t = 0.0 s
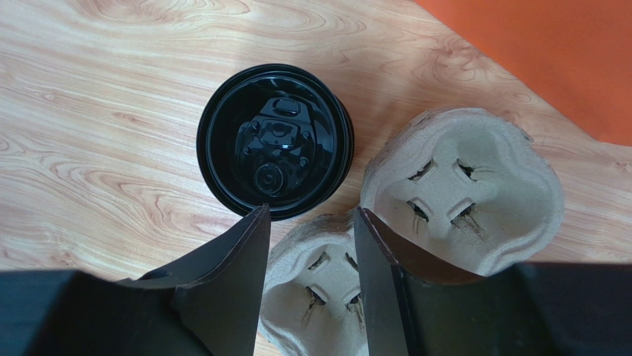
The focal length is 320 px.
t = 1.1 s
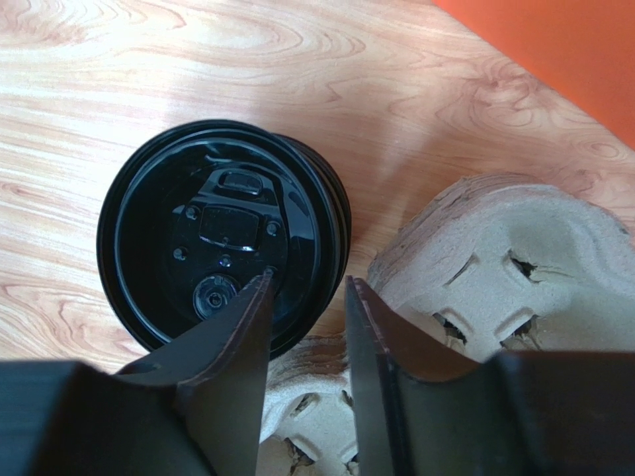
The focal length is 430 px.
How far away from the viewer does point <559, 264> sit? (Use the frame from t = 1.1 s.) roughly 17.1 cm
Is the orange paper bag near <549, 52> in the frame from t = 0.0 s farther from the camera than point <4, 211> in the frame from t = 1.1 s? no
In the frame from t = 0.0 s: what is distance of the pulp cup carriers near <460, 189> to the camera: roughly 22.9 cm
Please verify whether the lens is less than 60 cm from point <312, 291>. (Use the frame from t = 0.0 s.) yes
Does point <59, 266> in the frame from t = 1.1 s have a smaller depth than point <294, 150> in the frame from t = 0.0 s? no
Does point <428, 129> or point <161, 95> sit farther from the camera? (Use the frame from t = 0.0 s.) point <161, 95>
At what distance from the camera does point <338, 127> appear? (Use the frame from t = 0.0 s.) roughly 18.0 cm
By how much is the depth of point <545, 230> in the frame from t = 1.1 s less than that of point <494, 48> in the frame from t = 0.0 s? 5.6 cm
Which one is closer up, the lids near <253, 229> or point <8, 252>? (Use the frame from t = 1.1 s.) the lids near <253, 229>
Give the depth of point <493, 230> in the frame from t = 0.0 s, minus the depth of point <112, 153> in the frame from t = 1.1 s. -3.6 cm
